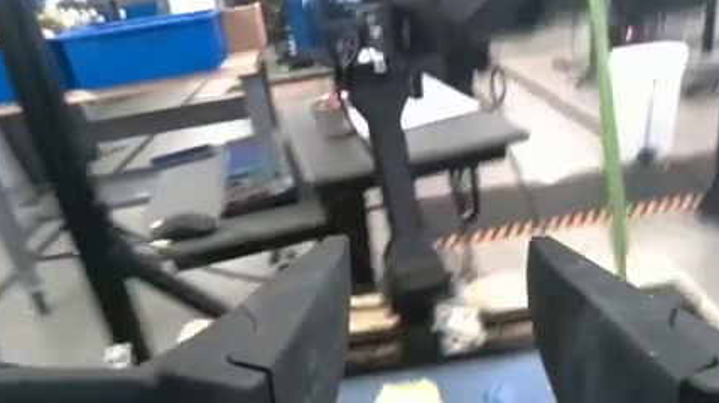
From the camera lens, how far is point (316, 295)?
78 mm

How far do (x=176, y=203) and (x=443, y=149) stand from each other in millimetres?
563

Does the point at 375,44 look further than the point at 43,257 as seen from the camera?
No

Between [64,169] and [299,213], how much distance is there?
0.510m

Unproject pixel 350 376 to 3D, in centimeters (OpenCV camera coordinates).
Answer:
(-1.1, 23.0, 73.4)

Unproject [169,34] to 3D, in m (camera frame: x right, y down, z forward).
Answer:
(-0.733, -0.649, 2.118)

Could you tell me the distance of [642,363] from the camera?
0.211 feet

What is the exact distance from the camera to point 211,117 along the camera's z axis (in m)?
2.869

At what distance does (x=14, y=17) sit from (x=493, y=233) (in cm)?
233.5

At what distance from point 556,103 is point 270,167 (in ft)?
11.718

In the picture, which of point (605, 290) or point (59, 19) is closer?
point (605, 290)

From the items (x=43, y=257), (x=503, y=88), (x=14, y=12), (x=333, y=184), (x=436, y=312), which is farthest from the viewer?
(x=503, y=88)

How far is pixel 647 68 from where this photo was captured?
3.008 m

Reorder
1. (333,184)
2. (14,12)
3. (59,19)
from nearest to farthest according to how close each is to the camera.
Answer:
(14,12)
(333,184)
(59,19)

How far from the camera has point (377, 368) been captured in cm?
73.3

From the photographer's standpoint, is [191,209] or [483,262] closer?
[191,209]

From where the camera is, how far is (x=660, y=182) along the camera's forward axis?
286.6cm

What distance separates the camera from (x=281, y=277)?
0.285 feet

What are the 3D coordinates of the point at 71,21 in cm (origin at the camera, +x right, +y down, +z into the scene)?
(-116.1, -73.1, 221.8)

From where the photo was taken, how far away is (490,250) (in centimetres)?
251.0

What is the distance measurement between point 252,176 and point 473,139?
47.5 centimetres

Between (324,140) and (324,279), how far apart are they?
3.627 feet

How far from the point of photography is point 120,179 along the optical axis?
288.1 cm
